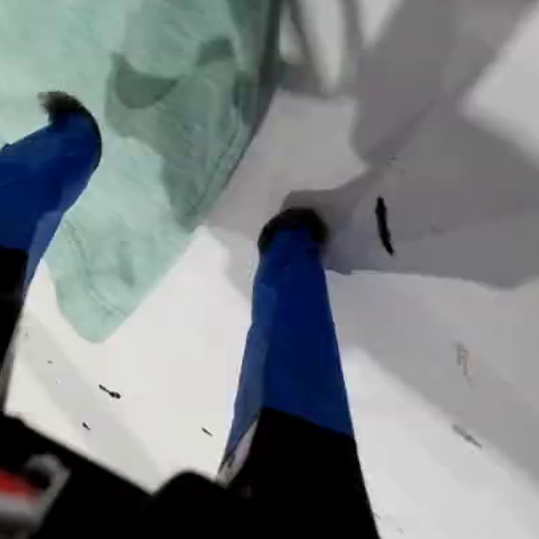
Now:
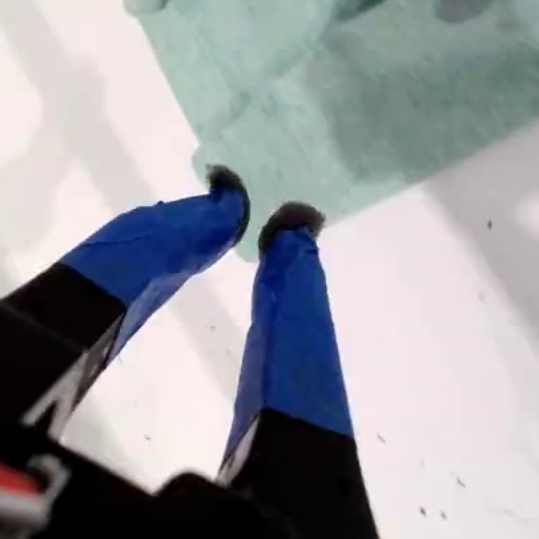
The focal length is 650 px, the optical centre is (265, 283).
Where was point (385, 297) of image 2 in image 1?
[156, 345]
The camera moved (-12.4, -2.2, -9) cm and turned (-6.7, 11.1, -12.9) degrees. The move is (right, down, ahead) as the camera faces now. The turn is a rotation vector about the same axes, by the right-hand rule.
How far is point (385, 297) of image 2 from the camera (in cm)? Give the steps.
In image 1: (156, 345)
Lens distortion: small
Without the rotation = (156, 345) rotated by (6.7, -11.1, 12.9) degrees = (19, 229)
Parallax in x = 19 - 385 = -366 px
Pixels from centre = 19 - 265 = -246 px
Depth = (focal length * move right - pixels from centre * move ahead) / parallax = (650 * (-12.4) - (-246) * (-9)) / (-366) = (-8060 - 2214) / (-366) = -10274 / (-366) = 28.1 cm
